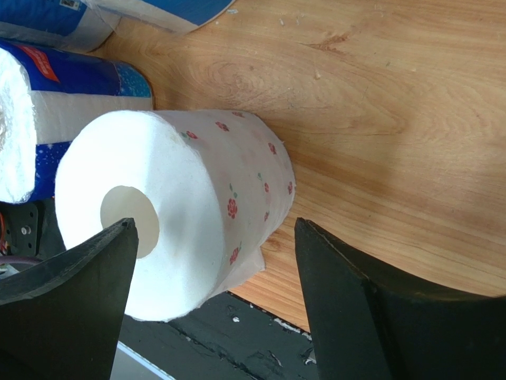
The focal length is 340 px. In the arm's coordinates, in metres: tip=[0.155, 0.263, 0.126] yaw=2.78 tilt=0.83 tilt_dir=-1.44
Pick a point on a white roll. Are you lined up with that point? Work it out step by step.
White roll: at (183, 170)
Where the gripper would land, going straight down: (214, 227)
Gap right in the picture ≈ -0.013 m
Gap up in the picture ≈ 0.025 m
Picture right, in the arm's axes = (cos(yaw), sin(yaw)) = (cos(2.78), sin(2.78)) = (-0.935, 0.354)
Picture up, in the arm's axes = (-sin(yaw), cos(yaw)) = (-0.354, -0.935)
Move = gap right × picture right + gap up × picture up = -0.013 × (-0.935, 0.354) + 0.025 × (-0.354, -0.935) = (0.003, -0.028) m
Target = tip + move = (0.155, 0.263) + (0.003, -0.028) = (0.158, 0.235) m
Length of the move = √(0.003² + (-0.028)²) = 0.028 m
Lined up (within 0.02 m)? 0.028 ≥ 0.02, so no
